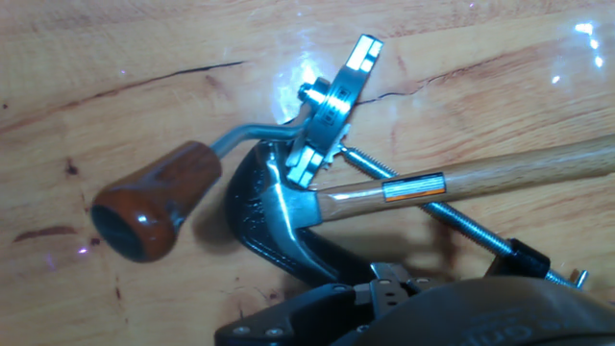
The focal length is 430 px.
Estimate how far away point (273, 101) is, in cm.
42.0
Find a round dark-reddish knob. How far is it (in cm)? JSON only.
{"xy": [144, 206], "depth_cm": 19.6}
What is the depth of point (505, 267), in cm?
41.2
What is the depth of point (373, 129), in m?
0.421
